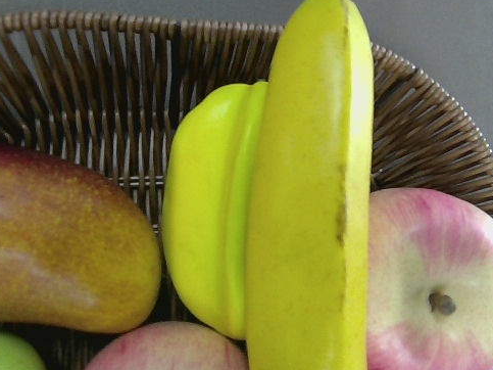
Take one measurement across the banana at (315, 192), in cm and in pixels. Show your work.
Actual size ≈ 3.8 cm
Edges: (251, 191), (367, 193)
Size in the image = sqrt((367 - 251)^2 + (193 - 191)^2) = 116 px
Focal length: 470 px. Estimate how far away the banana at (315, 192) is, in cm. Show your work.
Distance from the camera = focal length * actual size / size in the image = 470 * 3.8 / 116 = 15.4 cm
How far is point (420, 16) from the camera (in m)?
0.263
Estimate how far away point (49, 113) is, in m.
0.214
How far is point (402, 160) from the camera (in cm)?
24.1
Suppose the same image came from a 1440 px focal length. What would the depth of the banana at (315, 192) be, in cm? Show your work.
Distance from the camera = focal length * actual size / size in the image = 1440 * 3.8 / 116 = 47.2 cm
